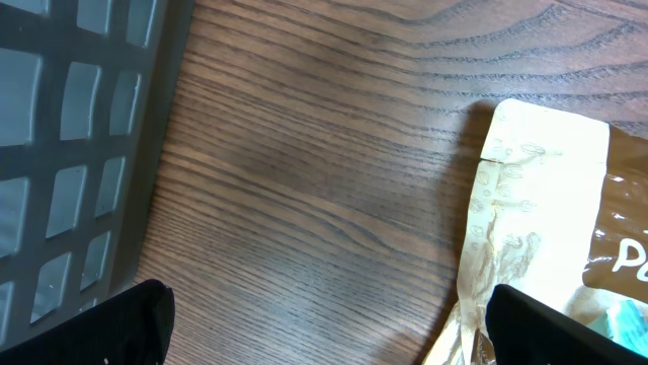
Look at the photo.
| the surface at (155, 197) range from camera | 20 cm |
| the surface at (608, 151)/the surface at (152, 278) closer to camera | the surface at (608, 151) |
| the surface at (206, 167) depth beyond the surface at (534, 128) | 6 cm |
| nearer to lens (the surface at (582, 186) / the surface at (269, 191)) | the surface at (582, 186) |
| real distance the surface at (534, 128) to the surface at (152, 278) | 22 cm |
